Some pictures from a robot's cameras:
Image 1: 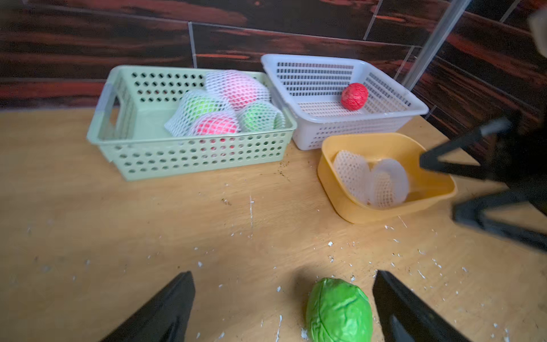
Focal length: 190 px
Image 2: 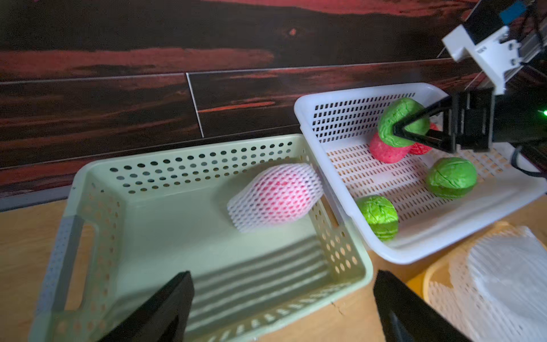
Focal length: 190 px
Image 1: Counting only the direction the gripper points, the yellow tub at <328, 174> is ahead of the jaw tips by 0.230 metres.
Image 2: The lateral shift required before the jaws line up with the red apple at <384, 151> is 0.204 metres right.
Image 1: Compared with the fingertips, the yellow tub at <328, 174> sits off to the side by 0.083 metres right.
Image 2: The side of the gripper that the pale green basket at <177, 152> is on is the left.
